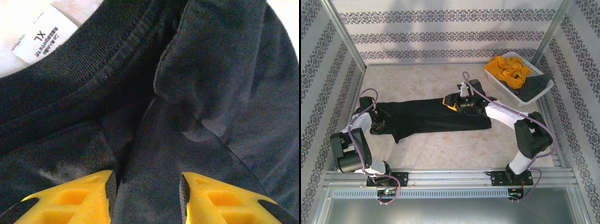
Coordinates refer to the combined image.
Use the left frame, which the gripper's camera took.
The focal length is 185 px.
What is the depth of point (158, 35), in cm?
10.3
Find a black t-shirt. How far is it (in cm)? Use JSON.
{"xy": [186, 93], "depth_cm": 11.3}
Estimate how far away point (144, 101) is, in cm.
11.4
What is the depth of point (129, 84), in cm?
10.7
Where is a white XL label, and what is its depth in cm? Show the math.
Position in the image: (44, 39)
Opposite edges: (26, 62), (64, 14)
Size in the image = √((64 − 26)² + (62 − 14)²) = 61 px
Actual size ≈ 3.1 cm
Distance from the camera = focal length × actual size / size in the image = 185 × 3.1 / 61 = 9.4 cm
